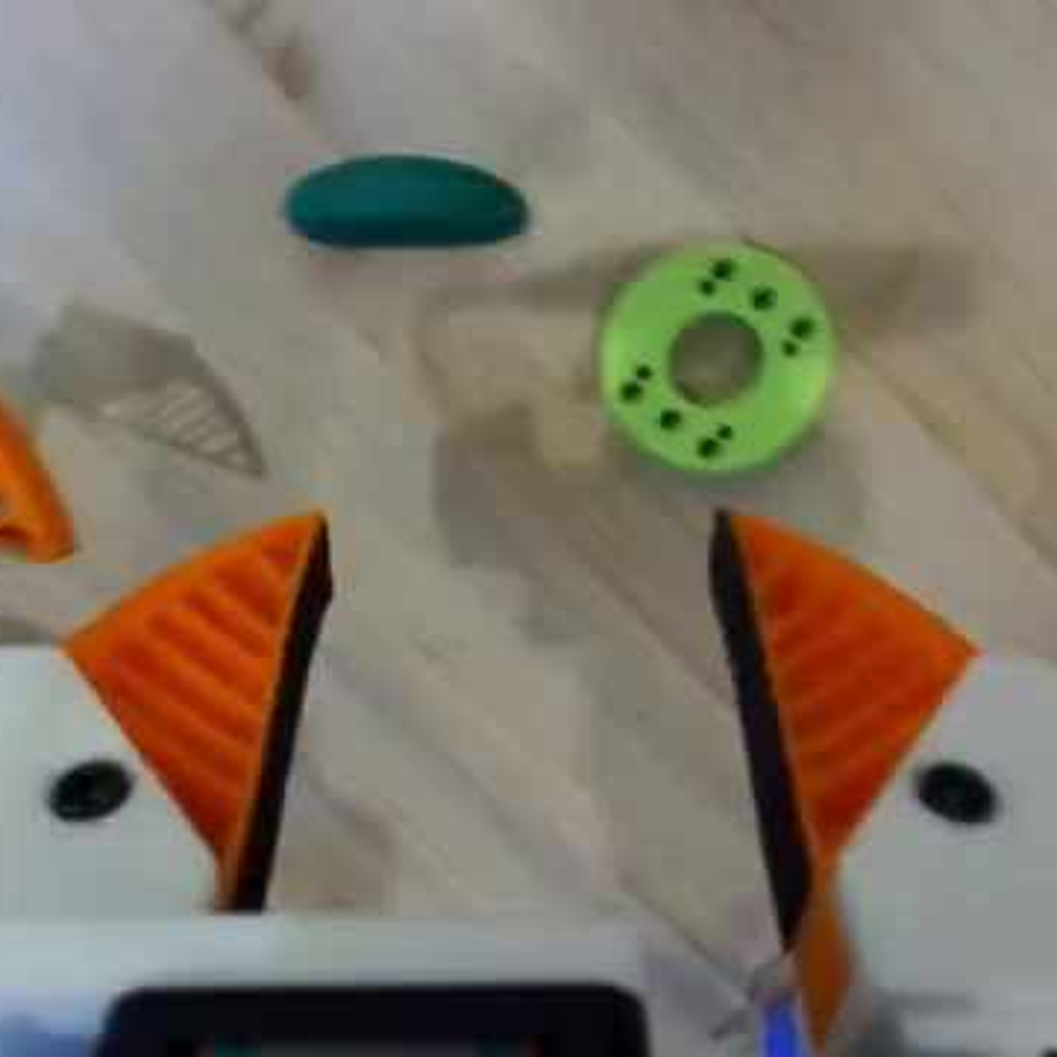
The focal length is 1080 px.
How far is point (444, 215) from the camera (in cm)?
40.1
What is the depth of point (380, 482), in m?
0.451
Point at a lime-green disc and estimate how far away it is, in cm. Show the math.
Location: (735, 280)
Endpoints: (600, 358), (832, 358)
Size in pixels = 832 - 600 = 232 px
True size ≈ 8.9 cm
Depth = focal length × true size / size in pixels = 1080 × 8.9 / 232 = 41.4 cm
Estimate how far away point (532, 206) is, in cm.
42.7
